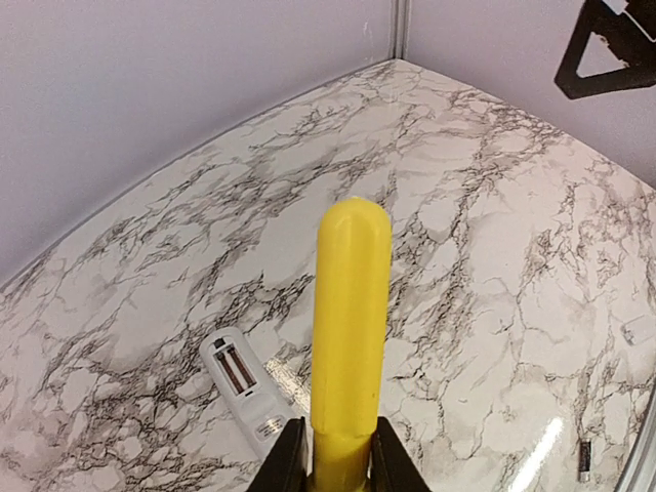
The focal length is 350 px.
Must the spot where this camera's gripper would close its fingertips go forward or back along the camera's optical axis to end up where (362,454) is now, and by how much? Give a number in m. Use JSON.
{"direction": "back", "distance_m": 0.018}

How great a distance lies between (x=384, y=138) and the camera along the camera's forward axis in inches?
20.10

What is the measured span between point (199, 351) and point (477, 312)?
0.278 meters

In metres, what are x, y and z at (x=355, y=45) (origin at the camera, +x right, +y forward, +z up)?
(0.045, 0.665, 0.454)

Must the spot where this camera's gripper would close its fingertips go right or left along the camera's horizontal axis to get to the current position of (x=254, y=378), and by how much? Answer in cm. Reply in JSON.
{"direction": "left", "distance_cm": 6.8}

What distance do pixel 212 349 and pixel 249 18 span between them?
19.85 inches

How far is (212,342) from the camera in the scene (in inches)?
11.61

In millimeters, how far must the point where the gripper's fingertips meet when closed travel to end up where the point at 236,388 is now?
206

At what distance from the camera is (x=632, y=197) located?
1.415ft

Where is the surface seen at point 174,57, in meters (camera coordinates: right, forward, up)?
(-0.239, 0.424, 0.292)

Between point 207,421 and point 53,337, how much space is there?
9.23 inches

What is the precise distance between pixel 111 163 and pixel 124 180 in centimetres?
4.0

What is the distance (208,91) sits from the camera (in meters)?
0.502

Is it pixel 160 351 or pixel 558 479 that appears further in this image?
pixel 160 351

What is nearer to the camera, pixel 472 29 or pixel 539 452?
pixel 539 452

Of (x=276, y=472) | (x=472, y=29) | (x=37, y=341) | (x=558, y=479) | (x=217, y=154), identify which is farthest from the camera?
(x=472, y=29)

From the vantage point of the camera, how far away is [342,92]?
24.25 inches

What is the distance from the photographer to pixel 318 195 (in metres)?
0.436

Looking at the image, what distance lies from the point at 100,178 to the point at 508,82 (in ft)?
2.559

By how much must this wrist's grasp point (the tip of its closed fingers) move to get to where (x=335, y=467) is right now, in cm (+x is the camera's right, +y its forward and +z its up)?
(-0.1, -1.8, 0.0)

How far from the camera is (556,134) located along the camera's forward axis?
53.3 cm

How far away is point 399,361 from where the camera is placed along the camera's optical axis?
0.300m

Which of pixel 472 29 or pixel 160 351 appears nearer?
pixel 160 351

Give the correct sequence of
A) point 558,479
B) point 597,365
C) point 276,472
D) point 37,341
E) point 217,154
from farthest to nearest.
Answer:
point 217,154 > point 37,341 > point 597,365 > point 558,479 > point 276,472

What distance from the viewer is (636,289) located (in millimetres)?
326

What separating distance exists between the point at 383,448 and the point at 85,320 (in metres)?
0.398

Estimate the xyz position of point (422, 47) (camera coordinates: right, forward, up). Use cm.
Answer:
(21.1, 70.9, 49.0)
